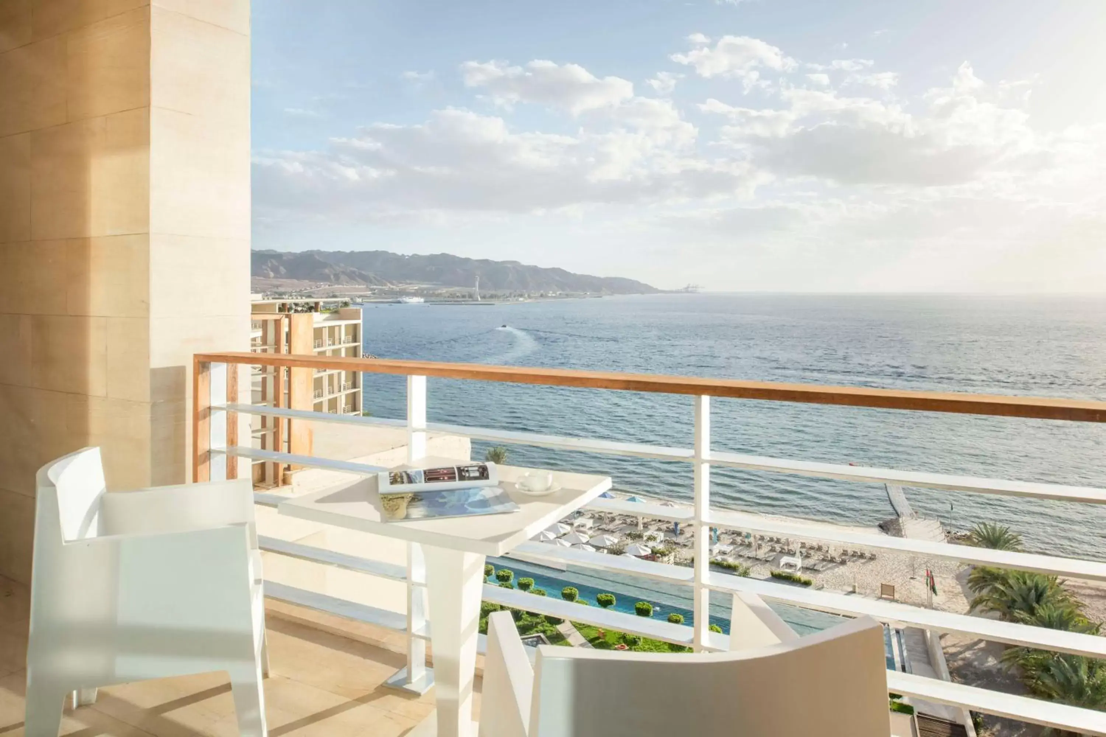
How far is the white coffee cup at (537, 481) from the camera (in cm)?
143.6
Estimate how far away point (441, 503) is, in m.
1.35
